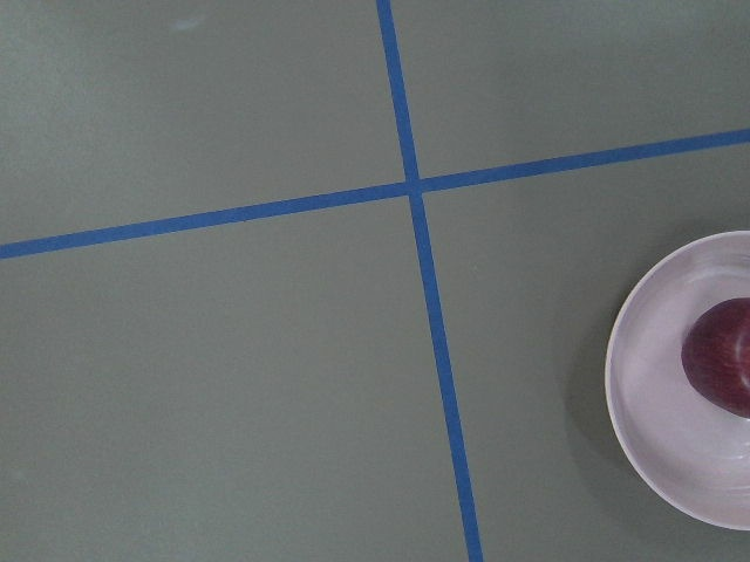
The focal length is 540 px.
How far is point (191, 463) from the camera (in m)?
0.380
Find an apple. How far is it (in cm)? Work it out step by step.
Location: (717, 342)
Endpoints: (715, 306), (715, 404)
Size in the image = 404 - 306 = 98 px
Real size ~ 6.3 cm
Distance from the camera = focal length * real size / size in the image = 540 * 6.3 / 98 = 34.7 cm
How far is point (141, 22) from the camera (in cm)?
39.2
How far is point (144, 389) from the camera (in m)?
0.381
